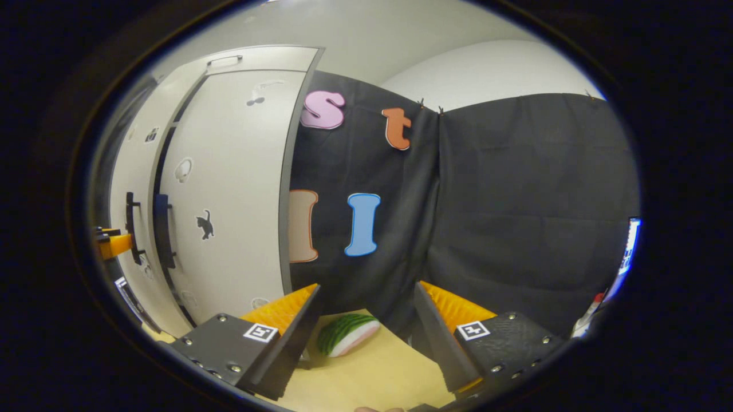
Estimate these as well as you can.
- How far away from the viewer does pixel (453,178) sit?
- around 0.887 metres
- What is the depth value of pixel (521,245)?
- around 0.559 metres
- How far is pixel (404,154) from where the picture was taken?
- around 0.860 metres
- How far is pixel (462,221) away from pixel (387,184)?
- around 0.428 metres
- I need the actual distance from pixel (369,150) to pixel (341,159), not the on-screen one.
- around 0.137 metres
